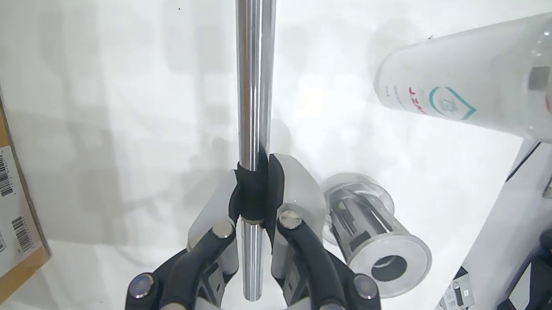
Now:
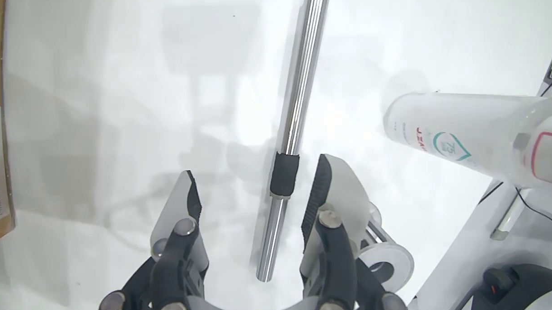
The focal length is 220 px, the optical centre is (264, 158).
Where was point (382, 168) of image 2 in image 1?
[384, 143]
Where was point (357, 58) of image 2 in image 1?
[327, 21]
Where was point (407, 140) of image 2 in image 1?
[402, 105]
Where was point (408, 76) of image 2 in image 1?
[394, 30]
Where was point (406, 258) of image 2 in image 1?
[419, 248]
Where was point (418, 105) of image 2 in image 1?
[408, 61]
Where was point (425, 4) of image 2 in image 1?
out of view
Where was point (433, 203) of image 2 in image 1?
[455, 174]
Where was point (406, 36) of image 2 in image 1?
out of view
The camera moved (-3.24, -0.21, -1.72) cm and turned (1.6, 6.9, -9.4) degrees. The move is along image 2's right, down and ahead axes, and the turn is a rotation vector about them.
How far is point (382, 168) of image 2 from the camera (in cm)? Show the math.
Match in image 1: (384, 143)
Lens distortion: small
With the camera's turn undone = (384, 143) rotated by (-1.6, -6.9, 9.4) degrees = (352, 166)
Disparity in x = 352 − 382 = -30 px
Pixels from centre = 352 − 264 = 88 px
Depth = (focal length × move right − pixels from centre × move ahead) ÷ disparity = (220 × (-3.24) − 88 × (-1.72)) ÷ (-30) = (-712.8 − (-151.36)) ÷ (-30) = -561.44 ÷ (-30) = 18.7 cm
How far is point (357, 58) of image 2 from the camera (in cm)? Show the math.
Match in image 1: (327, 21)
Lens distortion: too large to triangulate
Depth ≈ 15.7 cm
